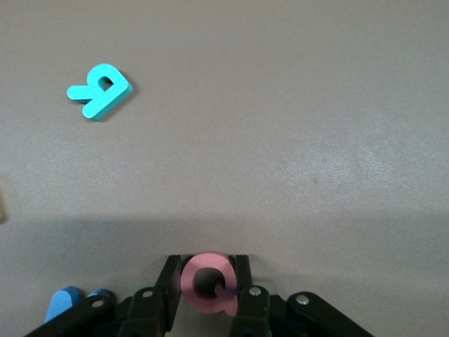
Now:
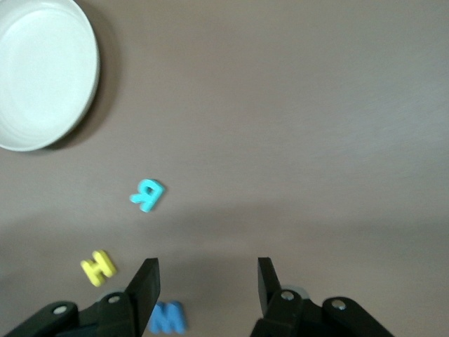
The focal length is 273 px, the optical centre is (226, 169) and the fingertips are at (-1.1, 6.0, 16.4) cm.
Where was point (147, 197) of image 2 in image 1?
[100, 96]
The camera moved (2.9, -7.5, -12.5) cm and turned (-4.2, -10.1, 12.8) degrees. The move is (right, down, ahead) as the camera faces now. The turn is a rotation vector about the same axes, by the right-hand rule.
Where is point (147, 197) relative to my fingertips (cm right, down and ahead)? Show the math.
Same point in image 1: (100, 96)
Lens distortion: small
With the camera's turn undone = (100, 96) rotated by (4.2, 10.1, -12.8) degrees = (138, 103)
Shift in y = 103 - 197 = -94 px
Pixels from centre = 103 - 169 = -66 px
Depth = (focal length * move down - pixels from centre * move ahead) / shift = (273 * (-7.5) - (-66) * (-12.5)) / (-94) = (-2047.5 - 825) / (-94) = -2872.5 / (-94) = 30.6 cm
Right of the camera = (x - centre x) * depth / focal length = (147 - 226) * 30.6 / 273 = -8.9 cm
Down from the camera = (y - centre y) * depth / focal length = (197 - 169) * 30.6 / 273 = 3.1 cm
Offset = (right, down, depth) - fingertips = (-8.9, 3.1, 30.6) - (-1.1, 6.0, 16.4) = (-7.8, -2.9, 14.2) cm
Would closing now pinch that exact spot? no
